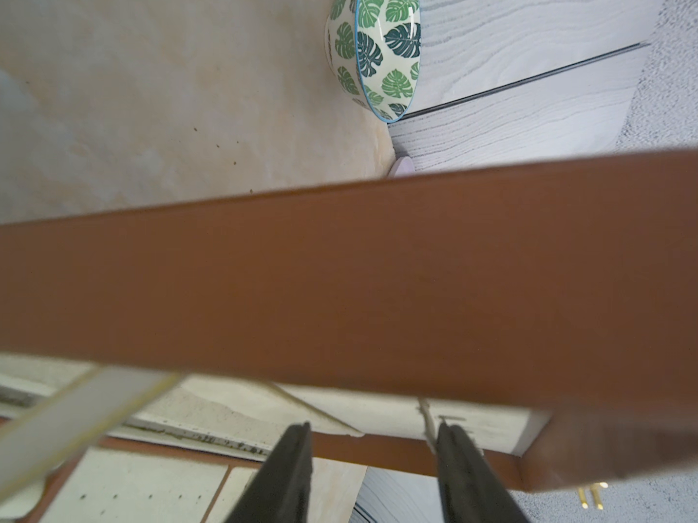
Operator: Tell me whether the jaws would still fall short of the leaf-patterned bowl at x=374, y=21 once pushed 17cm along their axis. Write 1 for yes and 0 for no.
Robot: 1
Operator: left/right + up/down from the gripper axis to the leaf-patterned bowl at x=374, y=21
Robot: right by 1.0cm, up by 12.6cm
